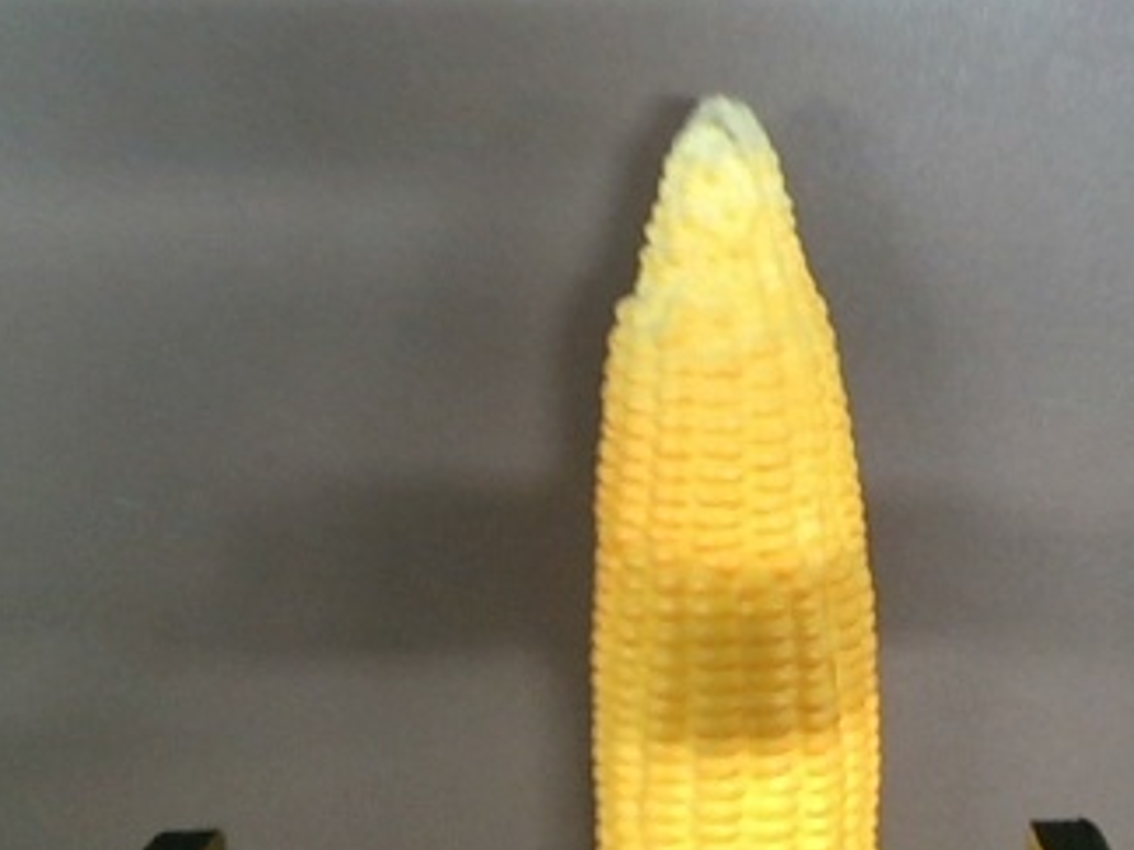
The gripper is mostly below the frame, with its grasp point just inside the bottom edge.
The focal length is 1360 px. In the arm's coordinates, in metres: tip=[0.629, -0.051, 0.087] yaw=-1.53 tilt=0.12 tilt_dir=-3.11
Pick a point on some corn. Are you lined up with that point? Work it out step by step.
Corn: at (733, 659)
Spot straight below the gripper: (649, 663)
Offset right in the image ≈ 0.013 m
Offset up in the image ≈ 0.001 m
Image right, in the arm's axes = (cos(yaw), sin(yaw)) = (cos(-1.53), sin(-1.53)) = (0.041, -0.999)
Image up, in the arm's axes = (-sin(yaw), cos(yaw)) = (0.999, 0.041)
Move = offset right × image right + offset up × image up = 0.013 × (0.041, -0.999) + 0.001 × (0.999, 0.041) = (0.002, -0.013) m
Target = tip + move = (0.629, -0.051) + (0.002, -0.013) = (0.631, -0.064) m
Length of the move = √(0.002² + (-0.013)²) = 0.013 m
Lined up (within 0.02 m)? 0.013 < 0.02, so yes
